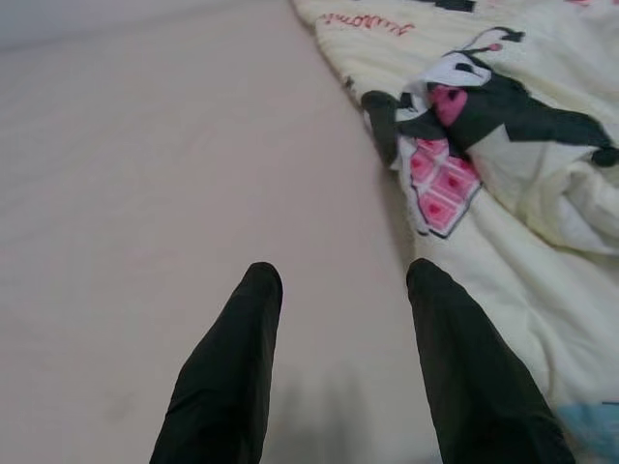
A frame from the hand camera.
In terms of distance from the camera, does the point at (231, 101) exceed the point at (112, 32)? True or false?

false

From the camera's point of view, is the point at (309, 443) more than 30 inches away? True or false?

false

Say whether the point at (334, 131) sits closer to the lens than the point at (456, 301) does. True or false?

false

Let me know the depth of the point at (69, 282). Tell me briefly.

The range from the camera to the point at (69, 282) is 16.7 inches.

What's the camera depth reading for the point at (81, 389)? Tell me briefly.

In this image, the depth of the point at (81, 389) is roughly 14.0 inches.

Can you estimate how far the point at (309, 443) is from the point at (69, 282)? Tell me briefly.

The distance of the point at (69, 282) from the point at (309, 443) is about 11.9 inches.

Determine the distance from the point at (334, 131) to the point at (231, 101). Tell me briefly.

The distance separating the point at (334, 131) and the point at (231, 101) is roughly 6.7 inches.

